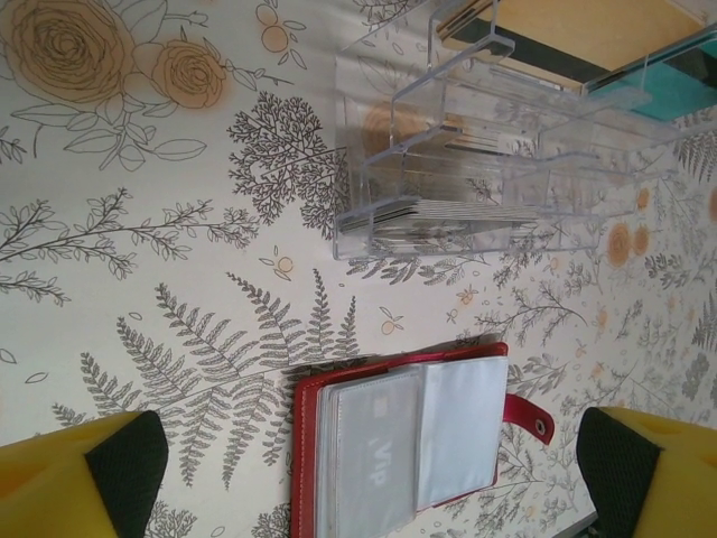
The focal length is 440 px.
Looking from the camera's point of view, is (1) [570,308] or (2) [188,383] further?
(1) [570,308]

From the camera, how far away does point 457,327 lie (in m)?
0.280

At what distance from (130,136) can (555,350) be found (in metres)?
0.323

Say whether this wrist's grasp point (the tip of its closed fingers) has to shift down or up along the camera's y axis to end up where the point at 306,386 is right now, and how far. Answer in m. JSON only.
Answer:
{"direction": "down", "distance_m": 0.023}

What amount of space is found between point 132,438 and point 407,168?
0.196m

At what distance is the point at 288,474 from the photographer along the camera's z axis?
223mm

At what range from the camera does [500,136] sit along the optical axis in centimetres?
28.2

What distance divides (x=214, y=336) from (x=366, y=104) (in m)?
0.137

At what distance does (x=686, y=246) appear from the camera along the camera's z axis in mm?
462

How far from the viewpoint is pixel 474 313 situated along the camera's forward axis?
11.32 inches

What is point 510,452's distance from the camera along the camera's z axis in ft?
1.074

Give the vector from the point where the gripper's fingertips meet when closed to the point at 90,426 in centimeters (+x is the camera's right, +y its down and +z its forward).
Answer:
(-5.4, -0.4, -1.1)

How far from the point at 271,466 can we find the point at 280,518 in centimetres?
3.1

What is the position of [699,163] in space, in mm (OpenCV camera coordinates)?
(358, -113, 458)

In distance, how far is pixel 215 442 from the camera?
20.0cm

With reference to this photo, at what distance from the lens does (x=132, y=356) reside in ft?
0.581

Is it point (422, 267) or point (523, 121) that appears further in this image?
point (523, 121)

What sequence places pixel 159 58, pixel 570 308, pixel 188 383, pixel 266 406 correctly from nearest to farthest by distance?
1. pixel 159 58
2. pixel 188 383
3. pixel 266 406
4. pixel 570 308

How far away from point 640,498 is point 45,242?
0.188 meters

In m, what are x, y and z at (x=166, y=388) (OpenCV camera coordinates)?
(-0.084, 0.051, 0.186)

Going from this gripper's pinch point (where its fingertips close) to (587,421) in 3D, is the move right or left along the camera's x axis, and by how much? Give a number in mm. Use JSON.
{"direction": "right", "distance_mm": 45}

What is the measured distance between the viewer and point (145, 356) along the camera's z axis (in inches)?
7.07

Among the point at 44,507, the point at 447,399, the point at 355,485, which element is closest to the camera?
the point at 44,507

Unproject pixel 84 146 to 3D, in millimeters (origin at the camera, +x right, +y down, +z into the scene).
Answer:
(-103, -46, 160)

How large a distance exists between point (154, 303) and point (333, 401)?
97 mm

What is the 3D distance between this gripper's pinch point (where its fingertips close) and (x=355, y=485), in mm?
163

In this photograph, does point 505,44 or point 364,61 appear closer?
point 505,44
